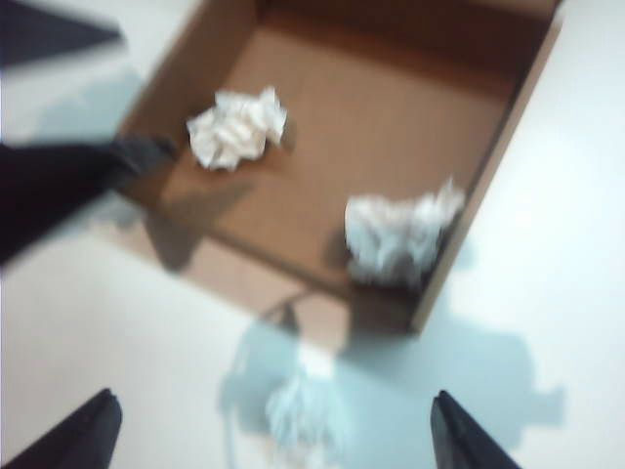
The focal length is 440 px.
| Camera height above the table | 27.2 cm |
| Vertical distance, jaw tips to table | 17.3 cm |
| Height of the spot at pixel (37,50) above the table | 12.7 cm |
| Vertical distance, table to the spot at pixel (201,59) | 3.3 cm |
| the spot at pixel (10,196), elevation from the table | 15.3 cm |
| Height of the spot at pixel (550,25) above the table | 5.6 cm |
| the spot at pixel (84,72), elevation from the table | 0.0 cm |
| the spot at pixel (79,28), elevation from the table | 12.1 cm |
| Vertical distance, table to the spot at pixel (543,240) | 0.0 cm |
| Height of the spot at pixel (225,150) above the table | 3.1 cm |
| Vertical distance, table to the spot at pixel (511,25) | 4.2 cm |
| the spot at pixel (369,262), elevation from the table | 3.0 cm |
